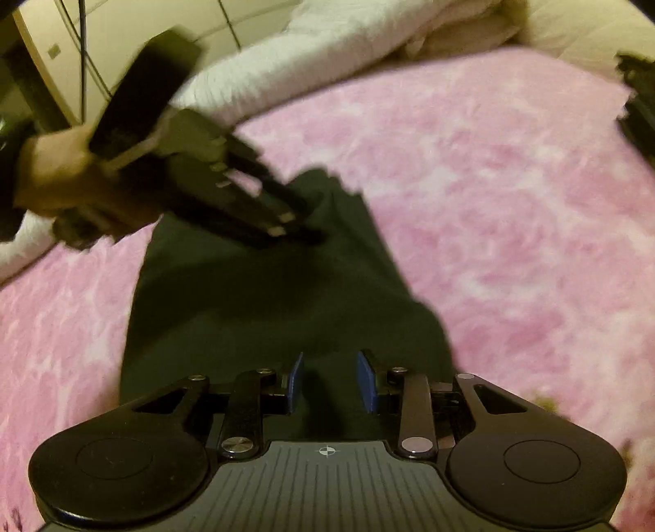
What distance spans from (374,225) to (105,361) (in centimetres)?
35.7

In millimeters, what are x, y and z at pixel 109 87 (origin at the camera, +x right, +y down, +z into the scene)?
(-1227, -1159, 1125)

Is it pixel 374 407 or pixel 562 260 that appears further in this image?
pixel 562 260

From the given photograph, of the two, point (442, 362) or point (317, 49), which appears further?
point (317, 49)

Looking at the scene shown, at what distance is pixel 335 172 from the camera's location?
0.363 m

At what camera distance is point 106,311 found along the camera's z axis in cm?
34.7

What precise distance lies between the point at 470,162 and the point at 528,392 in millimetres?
274

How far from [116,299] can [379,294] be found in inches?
14.18

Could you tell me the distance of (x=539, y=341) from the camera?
7.30 inches

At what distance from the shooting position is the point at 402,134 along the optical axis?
0.377 metres

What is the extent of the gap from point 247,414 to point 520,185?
35.1 centimetres

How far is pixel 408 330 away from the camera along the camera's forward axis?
19.2 cm

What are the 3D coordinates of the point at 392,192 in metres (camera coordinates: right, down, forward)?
(0.081, -0.104, 0.317)

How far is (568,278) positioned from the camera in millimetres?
196

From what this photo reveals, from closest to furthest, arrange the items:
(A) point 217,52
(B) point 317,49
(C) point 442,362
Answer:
(C) point 442,362
(B) point 317,49
(A) point 217,52

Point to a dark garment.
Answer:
(266, 295)

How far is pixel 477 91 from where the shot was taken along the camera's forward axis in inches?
15.97

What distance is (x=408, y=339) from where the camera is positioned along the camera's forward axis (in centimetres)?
18.9
